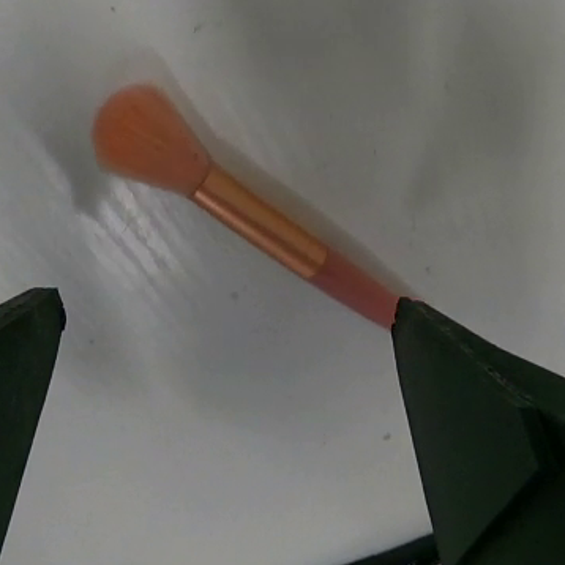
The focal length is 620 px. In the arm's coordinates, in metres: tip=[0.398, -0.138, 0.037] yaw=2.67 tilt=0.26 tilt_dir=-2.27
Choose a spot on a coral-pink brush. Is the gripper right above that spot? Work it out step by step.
Coral-pink brush: pixel (218, 193)
Spot straight below the gripper: (221, 244)
Error right in the image ≈ 0.000 m
Error up in the image ≈ 0.021 m
Image right, in the arm's axes = (cos(yaw), sin(yaw)) = (cos(2.67), sin(2.67)) = (-0.891, 0.454)
Image up, in the arm's axes = (-sin(yaw), cos(yaw)) = (-0.454, -0.891)
Move = error right · image right + error up · image up = 0.000 · (-0.891, 0.454) + 0.021 · (-0.454, -0.891) = (-0.010, -0.019) m
Goal = tip + move = (0.398, -0.138) + (-0.010, -0.019) = (0.388, -0.157) m
Length of the move = √((-0.010)² + (-0.019)²) = 0.021 m
Lined up (within 0.02 m)? 0.021 ≥ 0.02, so no
